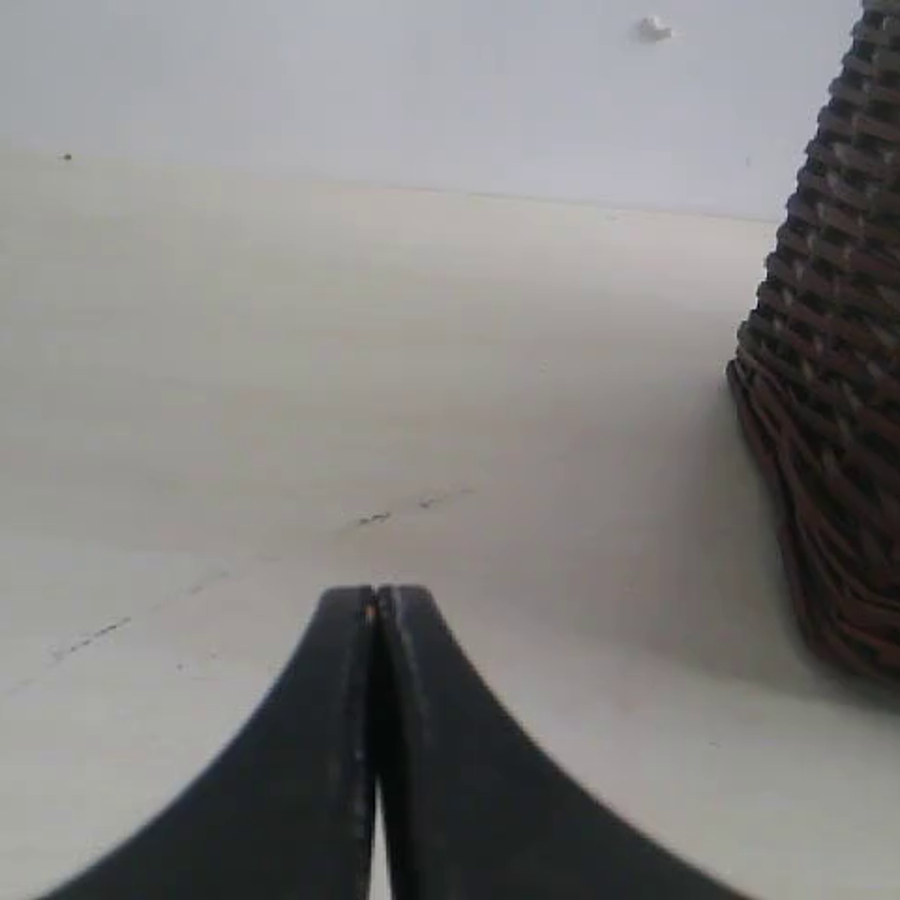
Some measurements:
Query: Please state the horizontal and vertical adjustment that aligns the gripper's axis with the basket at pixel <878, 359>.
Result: Right: 18.4 cm; down: 3.0 cm.
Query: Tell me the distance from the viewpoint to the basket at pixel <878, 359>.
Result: Around 34.0 cm.
